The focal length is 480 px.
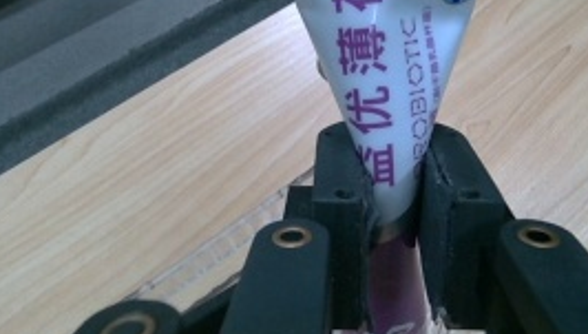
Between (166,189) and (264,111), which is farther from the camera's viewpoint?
(264,111)

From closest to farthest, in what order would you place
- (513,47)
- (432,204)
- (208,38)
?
(432,204) < (513,47) < (208,38)

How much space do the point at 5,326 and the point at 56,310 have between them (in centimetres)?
2.5

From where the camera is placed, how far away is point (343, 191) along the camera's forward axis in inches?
3.17

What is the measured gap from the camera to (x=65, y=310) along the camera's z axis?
0.842 feet

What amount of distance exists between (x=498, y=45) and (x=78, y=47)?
4.183ft

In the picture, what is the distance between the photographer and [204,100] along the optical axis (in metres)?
0.326

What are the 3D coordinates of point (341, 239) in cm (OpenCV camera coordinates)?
(0.8, 1.2, 7.9)

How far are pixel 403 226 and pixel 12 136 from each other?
1280 millimetres

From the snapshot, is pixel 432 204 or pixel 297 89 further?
pixel 297 89

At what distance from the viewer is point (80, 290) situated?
26.2 cm

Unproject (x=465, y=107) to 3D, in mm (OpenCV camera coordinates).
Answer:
(107, -37, 289)

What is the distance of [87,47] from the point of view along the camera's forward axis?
1.332 meters

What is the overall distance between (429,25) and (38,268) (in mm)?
265

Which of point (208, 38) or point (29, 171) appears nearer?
point (29, 171)

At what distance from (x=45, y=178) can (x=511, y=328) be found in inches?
11.87

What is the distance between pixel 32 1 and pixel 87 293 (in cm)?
153.0

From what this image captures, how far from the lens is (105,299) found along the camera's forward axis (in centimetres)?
25.7

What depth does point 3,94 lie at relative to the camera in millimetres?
1268

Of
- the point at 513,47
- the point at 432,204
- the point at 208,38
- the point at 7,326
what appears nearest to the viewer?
the point at 432,204

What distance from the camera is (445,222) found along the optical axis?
79 mm

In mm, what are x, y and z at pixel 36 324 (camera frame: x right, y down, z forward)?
(-127, 77, 255)

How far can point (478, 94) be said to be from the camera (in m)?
0.293
